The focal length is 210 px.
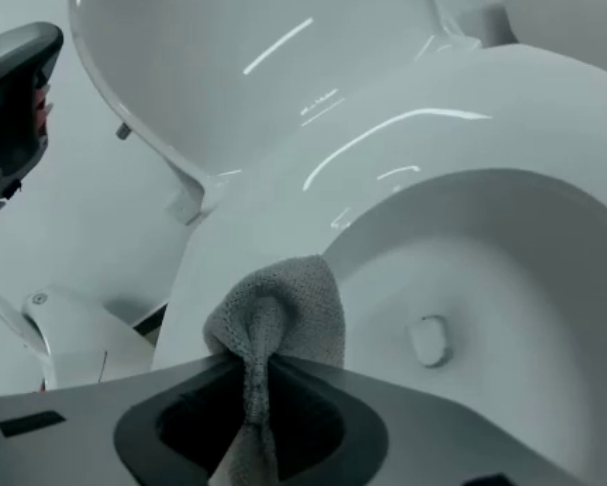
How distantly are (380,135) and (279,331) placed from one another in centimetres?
14.9

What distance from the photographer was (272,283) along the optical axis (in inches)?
4.18

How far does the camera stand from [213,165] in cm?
21.9

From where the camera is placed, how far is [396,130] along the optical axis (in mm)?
144

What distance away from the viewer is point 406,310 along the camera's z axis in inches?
11.35

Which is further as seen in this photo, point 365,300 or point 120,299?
point 120,299

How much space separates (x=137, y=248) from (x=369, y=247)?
780 mm

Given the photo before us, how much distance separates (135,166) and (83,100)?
9.93 inches

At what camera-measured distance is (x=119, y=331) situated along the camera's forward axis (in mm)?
540

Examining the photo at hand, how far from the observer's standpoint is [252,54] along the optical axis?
0.548 ft

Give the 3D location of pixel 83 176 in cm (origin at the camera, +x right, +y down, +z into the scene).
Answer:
(-66.6, -21.7, 42.9)

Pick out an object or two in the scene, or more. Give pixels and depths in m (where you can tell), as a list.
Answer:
- bowl (506, 295)
- grey knitted cloth (289, 303): 0.109 m
- white seat (254, 217): 0.164 m

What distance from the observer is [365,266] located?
0.877ft

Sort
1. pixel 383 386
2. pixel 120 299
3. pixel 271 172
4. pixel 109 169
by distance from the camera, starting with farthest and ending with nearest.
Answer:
pixel 120 299
pixel 109 169
pixel 271 172
pixel 383 386

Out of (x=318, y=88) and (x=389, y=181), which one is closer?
(x=389, y=181)

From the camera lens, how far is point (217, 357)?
0.290ft

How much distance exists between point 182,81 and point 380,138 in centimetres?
20.4

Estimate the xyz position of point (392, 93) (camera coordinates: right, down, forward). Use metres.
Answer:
(0.074, -0.116, 0.148)
